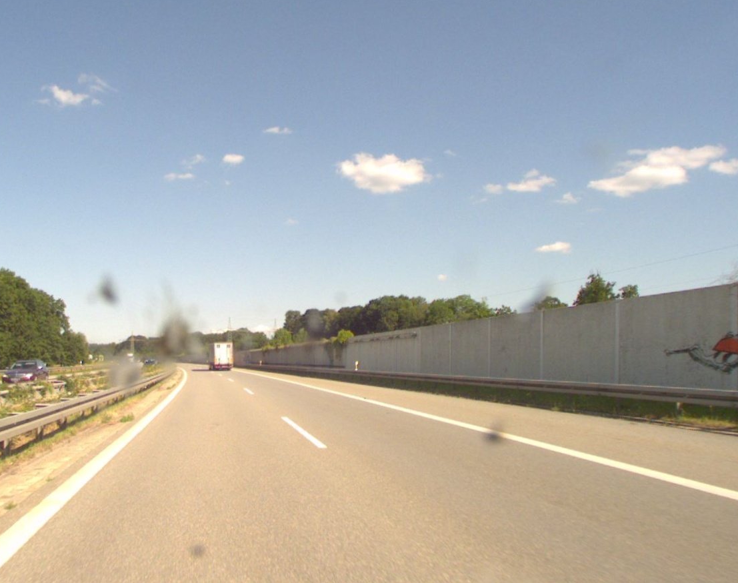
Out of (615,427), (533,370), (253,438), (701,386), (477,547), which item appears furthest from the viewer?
(533,370)

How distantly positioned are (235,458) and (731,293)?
12.8 metres

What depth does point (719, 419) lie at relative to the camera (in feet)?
48.7

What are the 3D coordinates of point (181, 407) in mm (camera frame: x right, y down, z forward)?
(-6141, 3684, 20085)

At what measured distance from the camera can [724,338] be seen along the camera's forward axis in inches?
683

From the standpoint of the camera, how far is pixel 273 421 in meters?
15.4

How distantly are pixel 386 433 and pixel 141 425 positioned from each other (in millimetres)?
5854

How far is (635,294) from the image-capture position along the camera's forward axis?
2016 cm

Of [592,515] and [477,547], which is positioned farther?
[592,515]

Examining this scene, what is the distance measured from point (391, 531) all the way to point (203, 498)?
2254mm

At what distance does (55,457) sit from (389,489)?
18.3ft

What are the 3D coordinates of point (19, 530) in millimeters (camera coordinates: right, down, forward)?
(-3135, 2113, 5103)

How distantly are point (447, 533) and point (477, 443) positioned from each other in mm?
5974

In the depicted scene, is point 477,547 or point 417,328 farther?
point 417,328

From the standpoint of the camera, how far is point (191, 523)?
5.58m

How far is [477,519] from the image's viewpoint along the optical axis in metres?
6.22

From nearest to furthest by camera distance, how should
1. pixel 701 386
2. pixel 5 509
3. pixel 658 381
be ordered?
pixel 5 509
pixel 701 386
pixel 658 381

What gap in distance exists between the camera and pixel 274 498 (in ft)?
22.3

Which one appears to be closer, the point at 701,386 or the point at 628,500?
the point at 628,500

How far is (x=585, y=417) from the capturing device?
16.5m

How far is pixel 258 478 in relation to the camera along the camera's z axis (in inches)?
315

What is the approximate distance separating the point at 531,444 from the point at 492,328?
17.1 m

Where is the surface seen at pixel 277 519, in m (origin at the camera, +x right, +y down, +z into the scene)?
(-0.87, 2.11, 5.89)
